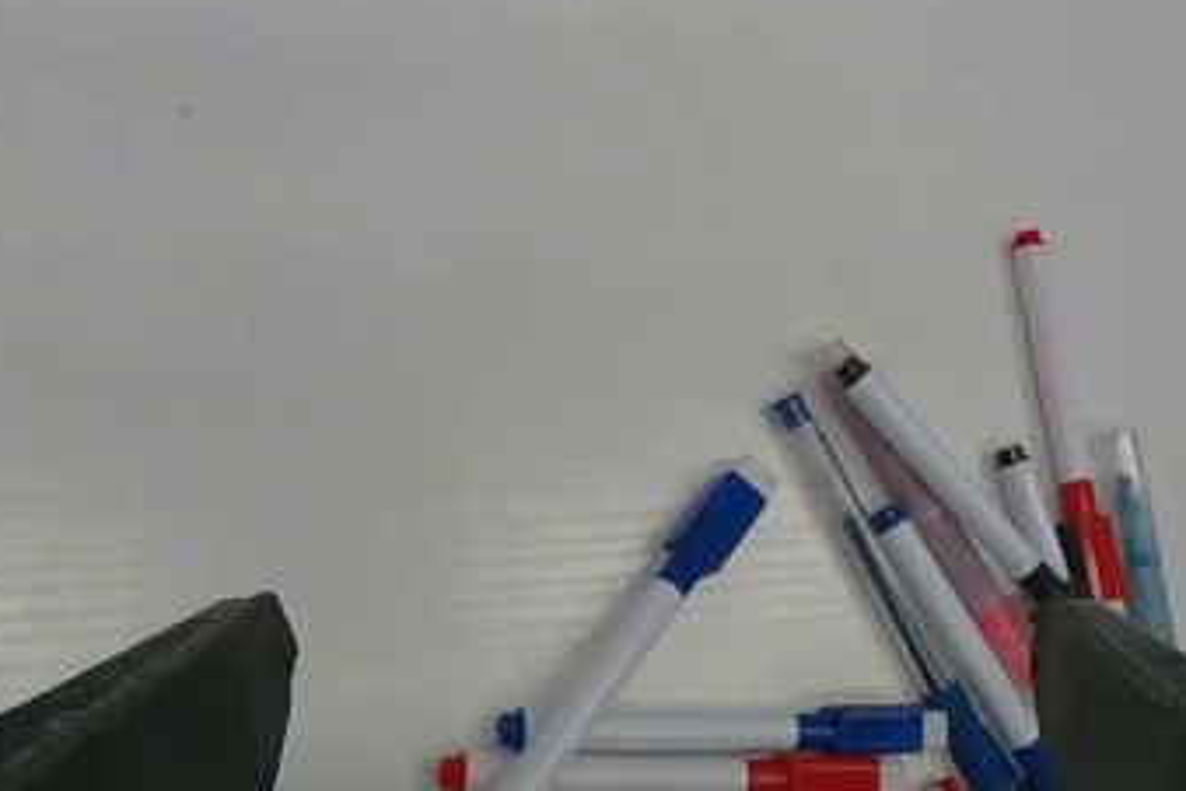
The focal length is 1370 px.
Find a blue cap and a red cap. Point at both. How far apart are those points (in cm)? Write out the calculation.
Blue cap: at (729, 505), depth ≈ 32.7 cm
Red cap: at (809, 778), depth ≈ 32.3 cm
Offset across the image ≈ 6.7 cm
Depth offset = 32.7 - 32.3 = 0.4 cm
Total distance = √(offset across the image² + depth offset²) = √(6.7² + 0.4²) = 6.7 cm
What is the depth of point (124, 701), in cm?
11.0
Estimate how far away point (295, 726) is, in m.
0.29
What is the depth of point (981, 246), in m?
0.38
